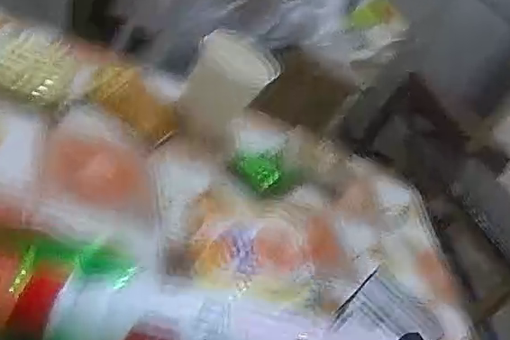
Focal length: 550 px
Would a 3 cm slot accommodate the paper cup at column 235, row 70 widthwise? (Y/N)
N

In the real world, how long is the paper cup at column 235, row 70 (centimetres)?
10.3 cm

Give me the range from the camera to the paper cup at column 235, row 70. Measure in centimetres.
47.7 cm

